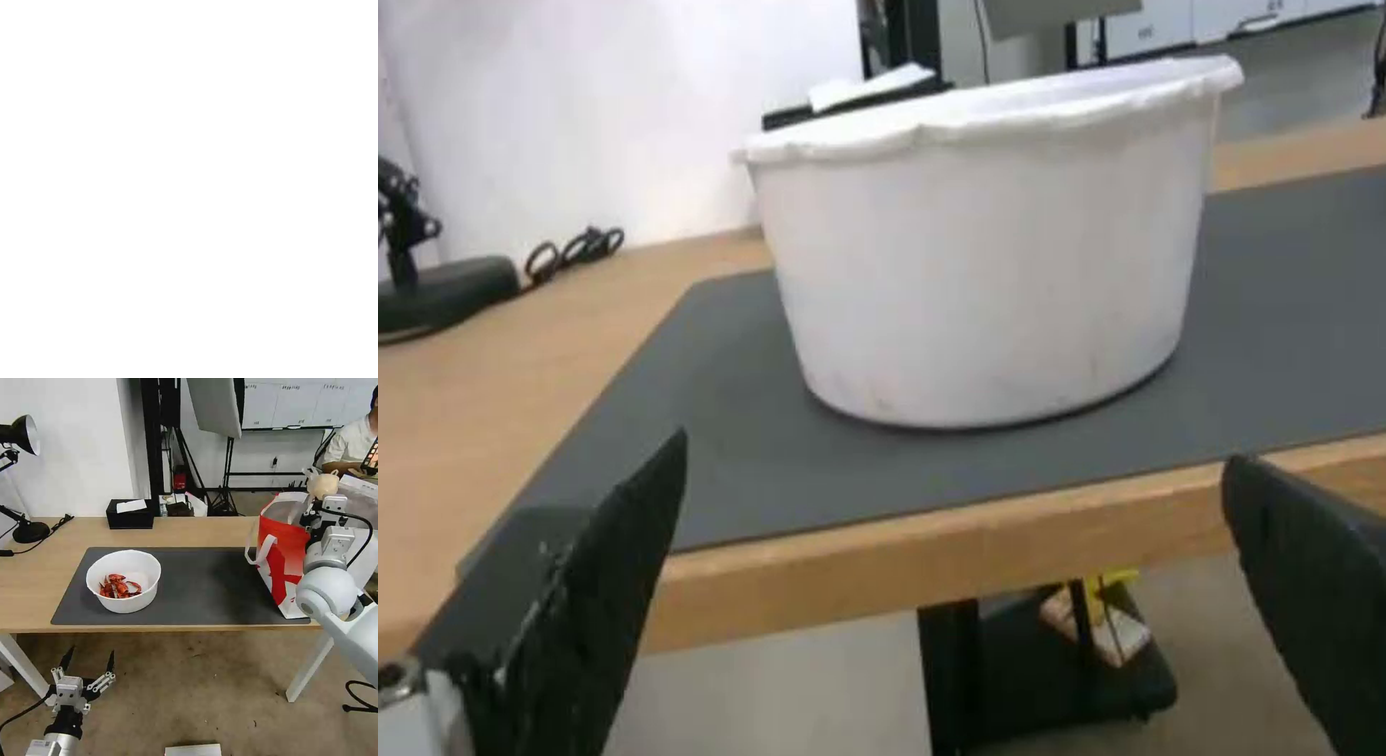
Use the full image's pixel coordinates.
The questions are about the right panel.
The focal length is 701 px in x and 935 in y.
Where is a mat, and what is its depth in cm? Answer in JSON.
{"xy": [1356, 300], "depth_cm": 36.2}
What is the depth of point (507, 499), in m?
0.326
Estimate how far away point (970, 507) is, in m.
0.261
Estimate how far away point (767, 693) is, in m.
1.092
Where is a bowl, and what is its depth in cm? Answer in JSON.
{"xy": [993, 238], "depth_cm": 25.8}
